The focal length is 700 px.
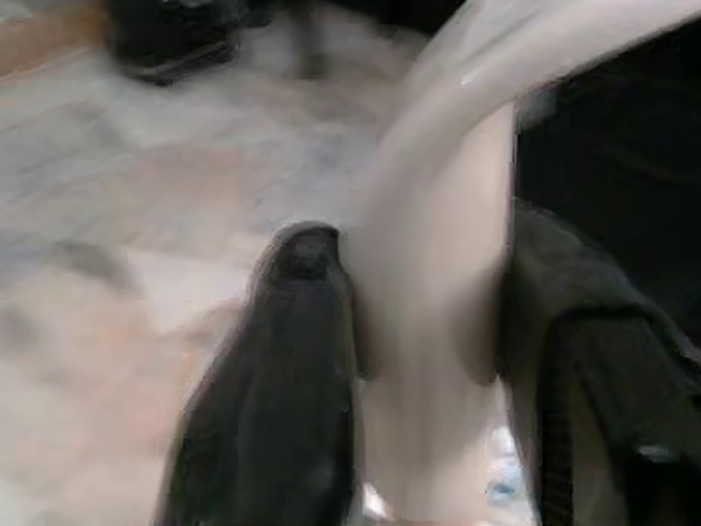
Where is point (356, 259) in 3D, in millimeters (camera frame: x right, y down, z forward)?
(1, 0, 80)

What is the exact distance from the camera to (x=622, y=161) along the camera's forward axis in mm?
898

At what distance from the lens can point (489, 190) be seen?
0.237ft

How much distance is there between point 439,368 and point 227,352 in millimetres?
29

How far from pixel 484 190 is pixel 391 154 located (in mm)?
10

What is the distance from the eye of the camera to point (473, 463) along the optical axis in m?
0.104

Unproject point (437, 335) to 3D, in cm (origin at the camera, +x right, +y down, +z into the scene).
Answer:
(1.0, 0.9, 8.3)

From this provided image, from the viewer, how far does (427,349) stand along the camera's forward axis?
0.084 meters

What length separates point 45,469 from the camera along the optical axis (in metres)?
0.891

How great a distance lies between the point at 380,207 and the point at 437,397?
0.029 meters

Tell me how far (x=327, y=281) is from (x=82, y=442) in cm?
93.6

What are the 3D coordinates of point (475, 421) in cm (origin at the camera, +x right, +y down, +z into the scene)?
(1.7, 2.2, 9.6)

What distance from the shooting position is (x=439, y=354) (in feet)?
0.279

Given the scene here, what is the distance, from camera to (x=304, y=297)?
72mm

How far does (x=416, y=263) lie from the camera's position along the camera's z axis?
3.00 inches

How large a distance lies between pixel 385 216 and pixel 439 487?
0.050 meters

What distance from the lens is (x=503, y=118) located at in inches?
2.70
